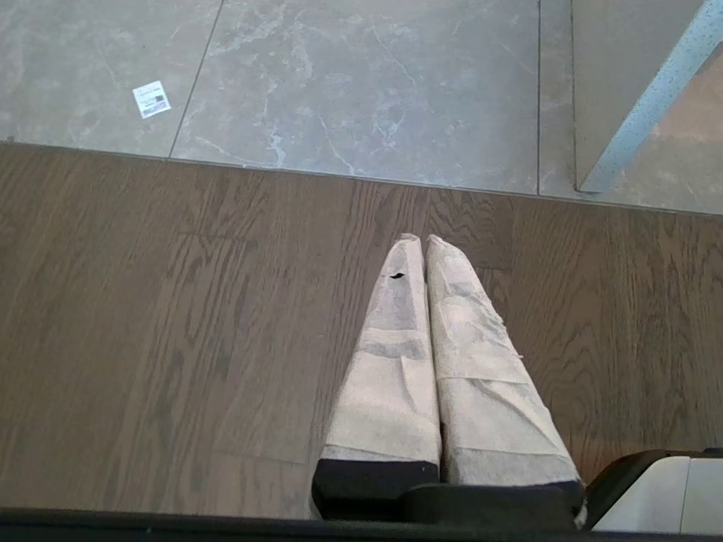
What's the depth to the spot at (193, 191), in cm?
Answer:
82 cm
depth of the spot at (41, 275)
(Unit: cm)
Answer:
78 cm
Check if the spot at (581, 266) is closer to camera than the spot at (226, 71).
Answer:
yes
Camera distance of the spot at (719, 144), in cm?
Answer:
81 cm
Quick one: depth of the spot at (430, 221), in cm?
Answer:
79 cm
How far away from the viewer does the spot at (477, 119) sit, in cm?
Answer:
86 cm
